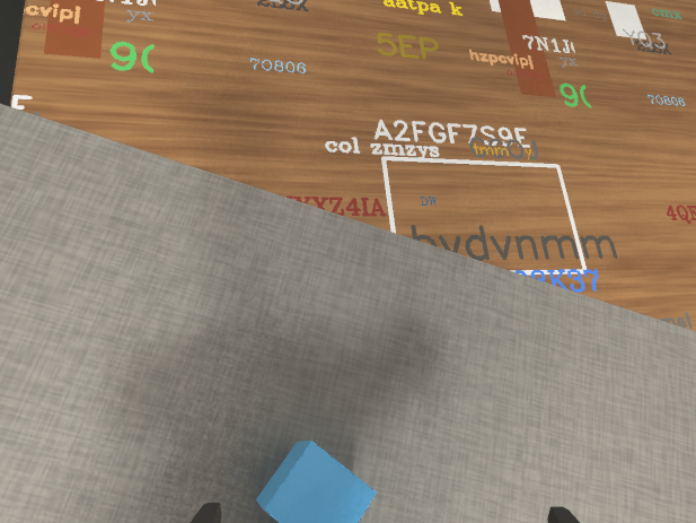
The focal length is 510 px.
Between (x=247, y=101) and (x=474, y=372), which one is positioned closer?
(x=474, y=372)

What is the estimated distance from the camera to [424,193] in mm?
345

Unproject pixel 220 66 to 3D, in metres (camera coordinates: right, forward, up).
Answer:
(-0.086, 0.340, 0.132)

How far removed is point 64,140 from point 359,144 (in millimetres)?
181

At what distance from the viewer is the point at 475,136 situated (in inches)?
14.68

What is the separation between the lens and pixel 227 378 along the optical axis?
0.274m

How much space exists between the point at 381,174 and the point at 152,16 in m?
0.188

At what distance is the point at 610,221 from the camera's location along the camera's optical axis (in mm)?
376

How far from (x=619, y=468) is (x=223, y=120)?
0.330 metres

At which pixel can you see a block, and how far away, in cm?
[315, 491], 22.2 cm

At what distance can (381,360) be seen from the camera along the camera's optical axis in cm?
29.8

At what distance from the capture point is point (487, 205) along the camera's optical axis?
35.5 centimetres

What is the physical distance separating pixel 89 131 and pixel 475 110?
0.872ft

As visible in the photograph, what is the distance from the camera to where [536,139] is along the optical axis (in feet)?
1.267

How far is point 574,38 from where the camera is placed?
17.17 inches

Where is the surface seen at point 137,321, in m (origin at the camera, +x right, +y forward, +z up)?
(-0.114, 0.273, -0.032)

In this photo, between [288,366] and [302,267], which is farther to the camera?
[302,267]
